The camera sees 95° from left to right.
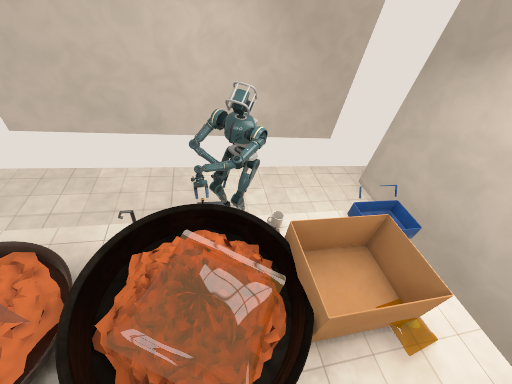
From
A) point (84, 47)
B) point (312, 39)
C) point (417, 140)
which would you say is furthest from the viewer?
point (312, 39)

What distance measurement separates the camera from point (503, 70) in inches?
76.07

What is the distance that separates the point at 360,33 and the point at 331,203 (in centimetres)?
254.7

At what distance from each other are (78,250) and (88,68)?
2777 mm

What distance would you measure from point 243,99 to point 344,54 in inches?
108.63

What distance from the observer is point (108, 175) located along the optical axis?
9.886ft

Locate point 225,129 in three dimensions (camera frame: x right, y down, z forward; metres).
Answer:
(-0.261, -0.535, 2.012)

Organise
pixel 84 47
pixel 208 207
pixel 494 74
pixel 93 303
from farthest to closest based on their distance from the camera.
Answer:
pixel 84 47 > pixel 494 74 > pixel 208 207 > pixel 93 303

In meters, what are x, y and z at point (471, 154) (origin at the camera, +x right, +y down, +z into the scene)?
(1.997, -0.348, 2.177)

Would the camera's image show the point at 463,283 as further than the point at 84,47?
No

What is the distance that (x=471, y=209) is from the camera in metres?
2.192

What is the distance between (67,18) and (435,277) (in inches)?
167.59

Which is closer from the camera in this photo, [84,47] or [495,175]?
[495,175]

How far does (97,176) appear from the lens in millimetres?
2972

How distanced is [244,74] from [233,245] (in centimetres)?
288.1

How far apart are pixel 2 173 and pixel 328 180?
4205 millimetres

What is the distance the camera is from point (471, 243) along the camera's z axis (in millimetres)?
2201

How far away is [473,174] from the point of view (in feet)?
7.108

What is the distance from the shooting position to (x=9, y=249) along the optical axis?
1.314 metres

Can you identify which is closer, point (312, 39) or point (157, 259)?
point (157, 259)

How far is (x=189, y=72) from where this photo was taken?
3.350m

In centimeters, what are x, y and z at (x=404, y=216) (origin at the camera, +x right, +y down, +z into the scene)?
(127.5, 21.0, 201.6)

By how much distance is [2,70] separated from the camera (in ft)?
9.562
